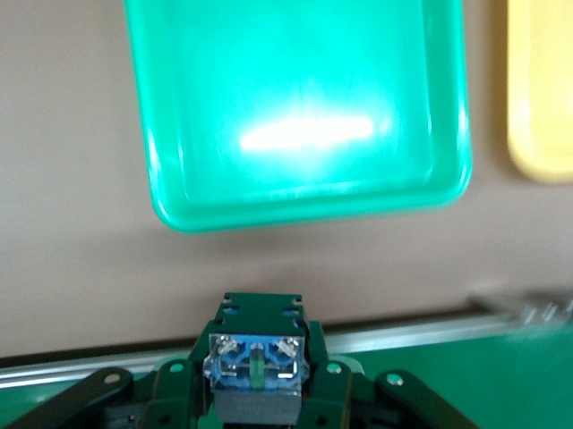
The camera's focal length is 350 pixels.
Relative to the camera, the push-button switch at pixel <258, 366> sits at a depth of 0.120 m.
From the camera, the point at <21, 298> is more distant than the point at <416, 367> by 0.069 m.
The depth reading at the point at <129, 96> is 0.292 m.
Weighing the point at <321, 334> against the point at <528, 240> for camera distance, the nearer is the point at <321, 334>.
